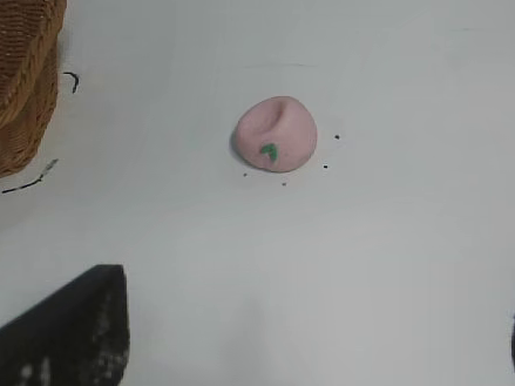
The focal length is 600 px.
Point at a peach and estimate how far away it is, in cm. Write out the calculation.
Location: (277, 133)
Opposite edges: (247, 162), (307, 110)
Apparent size = √((307 - 247)² + (162 - 110)²) = 79 px
Real size ≈ 6.4 cm
Distance = focal length · real size / apparent size = 600 · 6.4 / 79 = 48.6 cm
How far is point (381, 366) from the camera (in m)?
0.373
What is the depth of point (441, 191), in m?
0.467
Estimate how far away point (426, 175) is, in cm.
47.8
